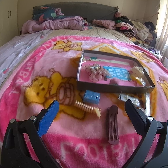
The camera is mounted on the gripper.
The true width of the small blue box at pixel (x=91, y=97) is 0.044 metres.
Given the dark brown hair clip at pixel (x=111, y=124) and the frilly pink dotted hair ornament at pixel (x=96, y=72), the farther one from the lens is the frilly pink dotted hair ornament.
The pink bear-print blanket at pixel (x=23, y=67) sits 0.301 metres from the camera.
